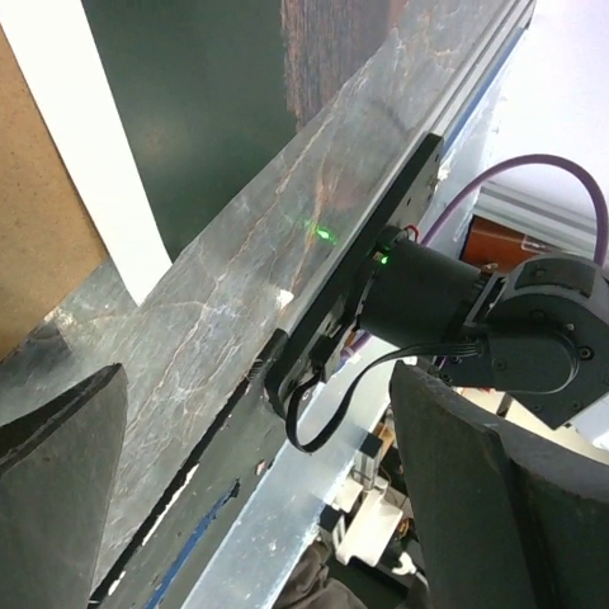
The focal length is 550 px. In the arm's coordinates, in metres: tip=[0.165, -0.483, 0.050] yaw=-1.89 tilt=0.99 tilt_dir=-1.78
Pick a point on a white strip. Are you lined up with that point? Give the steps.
White strip: pixel (46, 26)
Spot straight below the gripper: (142, 313)
Gap right in the image: about -0.013 m
Gap up in the image: about 0.086 m
Image right, in the arm's axes = (cos(yaw), sin(yaw)) = (cos(-1.89), sin(-1.89)) = (-0.314, -0.949)
Image up, in the arm's axes = (-sin(yaw), cos(yaw)) = (0.949, -0.314)
Move = gap right * image right + gap up * image up = -0.013 * (-0.314, -0.949) + 0.086 * (0.949, -0.314) = (0.086, -0.015) m
New position = tip + move = (0.165, -0.483) + (0.086, -0.015) = (0.251, -0.498) m
Length of the move = sqrt(0.086^2 + (-0.015)^2) = 0.087 m
Lined up (within 0.02 m)? 0.087 >= 0.02, so no
